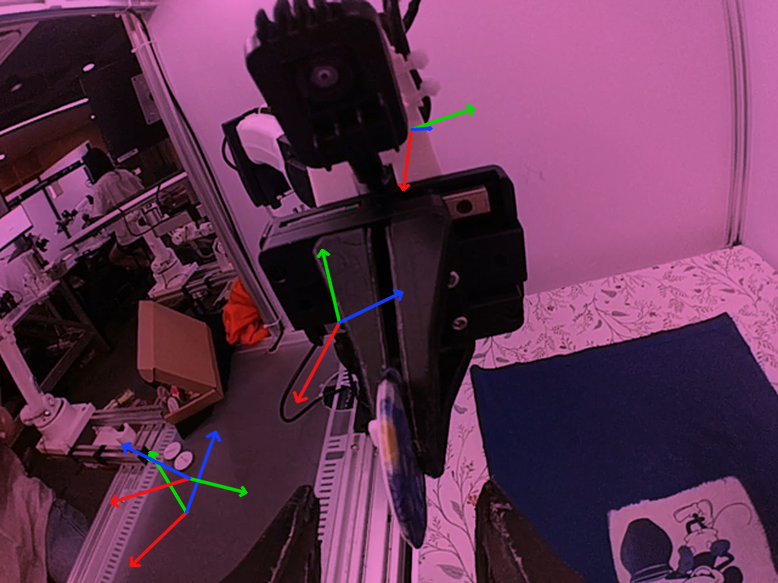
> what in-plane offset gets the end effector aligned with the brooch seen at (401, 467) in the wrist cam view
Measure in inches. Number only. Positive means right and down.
[0.0, -0.7]
